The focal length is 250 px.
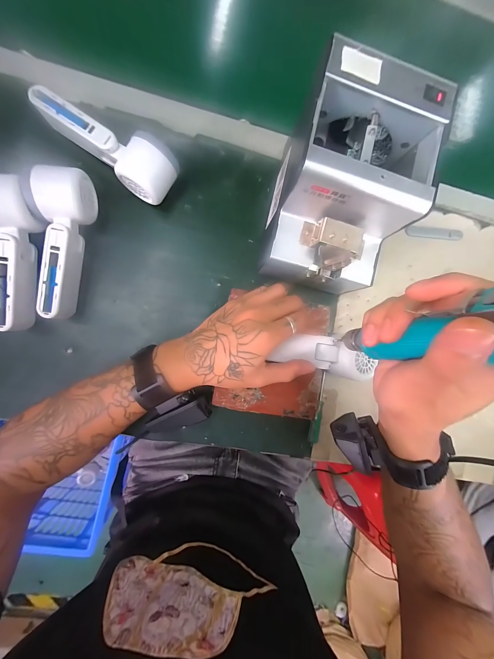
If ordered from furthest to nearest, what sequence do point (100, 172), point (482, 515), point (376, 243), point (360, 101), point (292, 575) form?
point (482, 515), point (292, 575), point (100, 172), point (376, 243), point (360, 101)

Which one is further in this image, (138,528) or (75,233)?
(138,528)

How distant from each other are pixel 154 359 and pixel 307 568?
127.5cm

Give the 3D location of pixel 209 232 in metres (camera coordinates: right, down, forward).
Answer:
(-0.051, -0.133, 0.339)

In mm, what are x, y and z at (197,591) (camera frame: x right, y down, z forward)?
(-47, 247, 234)

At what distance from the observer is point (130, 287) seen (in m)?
0.317

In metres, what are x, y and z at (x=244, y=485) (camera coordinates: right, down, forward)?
(-0.004, 0.266, 0.423)

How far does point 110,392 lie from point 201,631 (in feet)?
0.700

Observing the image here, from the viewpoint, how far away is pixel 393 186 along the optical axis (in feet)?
0.698

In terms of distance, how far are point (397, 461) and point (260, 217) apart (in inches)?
12.61

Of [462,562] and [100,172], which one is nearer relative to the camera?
[462,562]

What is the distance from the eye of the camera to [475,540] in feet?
0.789

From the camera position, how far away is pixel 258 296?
26.5cm

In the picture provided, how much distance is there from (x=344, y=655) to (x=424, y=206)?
1628mm

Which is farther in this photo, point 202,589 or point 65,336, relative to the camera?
point 65,336

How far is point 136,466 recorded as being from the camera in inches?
17.93

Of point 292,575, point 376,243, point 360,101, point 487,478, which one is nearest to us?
point 360,101

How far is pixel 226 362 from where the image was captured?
0.797 ft

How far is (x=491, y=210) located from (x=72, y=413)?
63.6 centimetres

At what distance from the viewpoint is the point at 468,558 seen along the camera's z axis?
23.5 centimetres

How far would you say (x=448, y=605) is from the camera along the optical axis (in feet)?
0.787

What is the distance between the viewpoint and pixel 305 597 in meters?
0.335

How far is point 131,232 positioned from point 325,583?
4.861 ft
